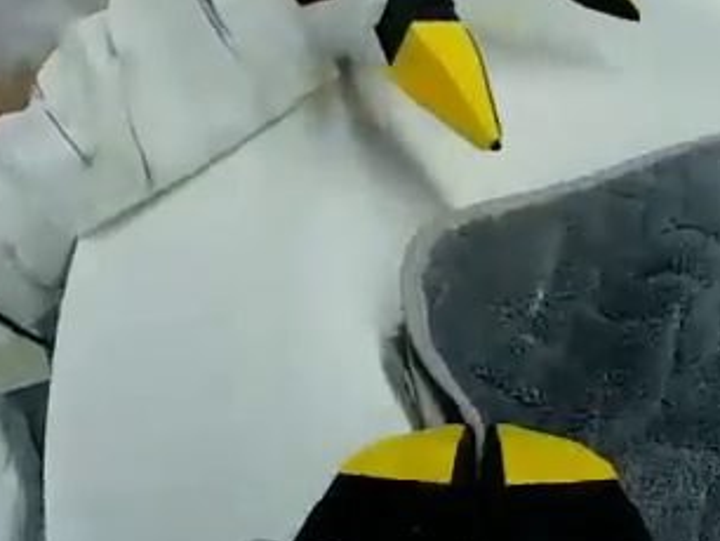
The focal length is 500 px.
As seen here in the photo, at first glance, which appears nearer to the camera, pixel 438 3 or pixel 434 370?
pixel 434 370

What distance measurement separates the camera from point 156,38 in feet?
0.68

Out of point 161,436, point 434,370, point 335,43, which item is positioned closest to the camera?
point 434,370

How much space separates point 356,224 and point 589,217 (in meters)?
0.09

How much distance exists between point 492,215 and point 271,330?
0.274 feet

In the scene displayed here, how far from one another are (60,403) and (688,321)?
210mm

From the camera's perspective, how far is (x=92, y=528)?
0.13 metres

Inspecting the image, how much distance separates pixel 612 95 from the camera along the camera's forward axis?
229mm

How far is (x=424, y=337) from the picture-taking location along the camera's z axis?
0.13 metres

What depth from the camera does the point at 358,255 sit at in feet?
0.61

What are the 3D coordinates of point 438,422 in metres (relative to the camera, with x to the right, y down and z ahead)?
(0.019, 0.040, 0.125)

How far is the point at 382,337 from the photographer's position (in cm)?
16.2

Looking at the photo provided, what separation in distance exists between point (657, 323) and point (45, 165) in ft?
0.82

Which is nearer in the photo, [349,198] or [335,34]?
[349,198]

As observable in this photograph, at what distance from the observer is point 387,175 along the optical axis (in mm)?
212

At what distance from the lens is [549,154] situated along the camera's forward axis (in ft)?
0.68

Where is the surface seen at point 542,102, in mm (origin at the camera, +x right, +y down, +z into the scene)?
(92, -86, 233)

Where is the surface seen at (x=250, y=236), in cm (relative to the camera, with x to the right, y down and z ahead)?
(-4.5, -1.3, 20.0)

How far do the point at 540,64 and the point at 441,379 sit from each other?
0.712 feet

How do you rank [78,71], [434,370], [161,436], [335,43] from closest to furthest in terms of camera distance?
[434,370]
[161,436]
[78,71]
[335,43]

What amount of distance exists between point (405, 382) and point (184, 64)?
17.5 cm

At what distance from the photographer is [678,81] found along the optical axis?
233 mm

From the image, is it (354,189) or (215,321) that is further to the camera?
(354,189)
